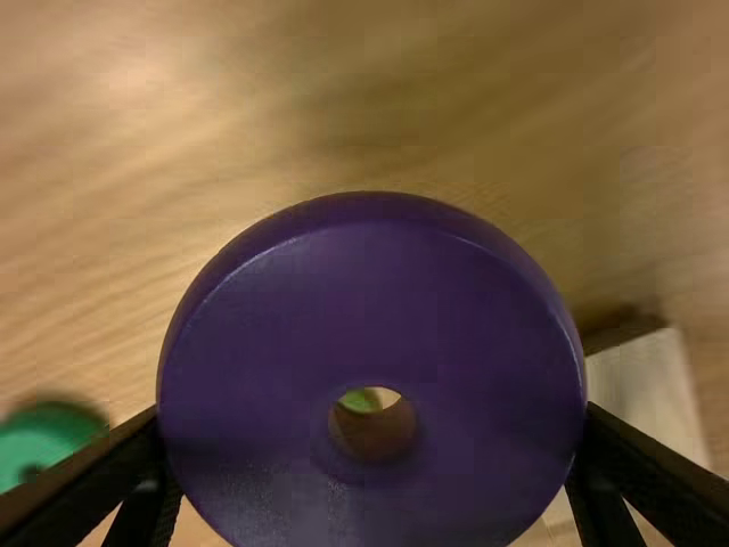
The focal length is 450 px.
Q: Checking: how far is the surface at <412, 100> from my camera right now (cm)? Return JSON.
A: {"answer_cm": 18.9}
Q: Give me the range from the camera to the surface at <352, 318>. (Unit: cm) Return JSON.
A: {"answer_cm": 7.0}
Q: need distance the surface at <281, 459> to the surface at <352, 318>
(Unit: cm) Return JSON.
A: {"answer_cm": 2.8}
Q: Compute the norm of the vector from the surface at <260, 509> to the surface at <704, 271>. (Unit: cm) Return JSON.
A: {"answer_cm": 23.1}
